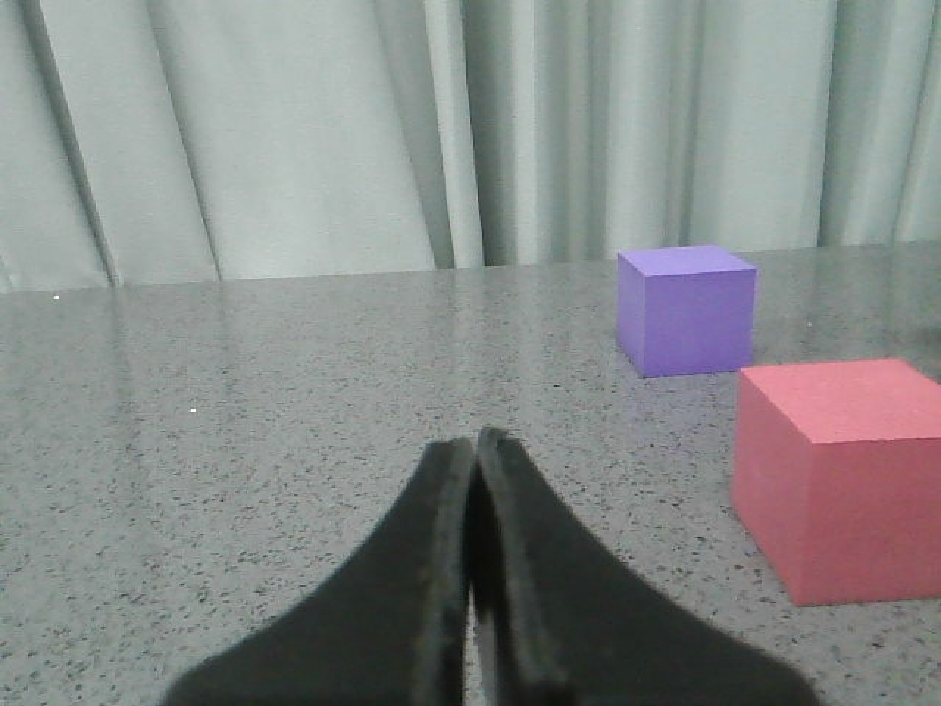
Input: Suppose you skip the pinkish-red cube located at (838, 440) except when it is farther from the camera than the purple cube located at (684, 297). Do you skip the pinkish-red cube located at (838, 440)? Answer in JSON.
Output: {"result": "yes"}
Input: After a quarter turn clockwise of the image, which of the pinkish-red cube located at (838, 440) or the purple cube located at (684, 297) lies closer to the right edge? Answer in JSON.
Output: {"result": "the purple cube"}
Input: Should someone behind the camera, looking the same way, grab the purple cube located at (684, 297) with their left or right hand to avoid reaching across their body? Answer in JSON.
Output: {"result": "right"}
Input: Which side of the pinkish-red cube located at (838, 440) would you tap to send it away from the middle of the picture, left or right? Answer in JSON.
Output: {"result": "left"}
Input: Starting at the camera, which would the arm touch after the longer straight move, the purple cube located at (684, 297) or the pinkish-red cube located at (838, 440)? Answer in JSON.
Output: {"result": "the purple cube"}
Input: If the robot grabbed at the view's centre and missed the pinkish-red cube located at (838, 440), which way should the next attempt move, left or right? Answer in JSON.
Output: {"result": "right"}
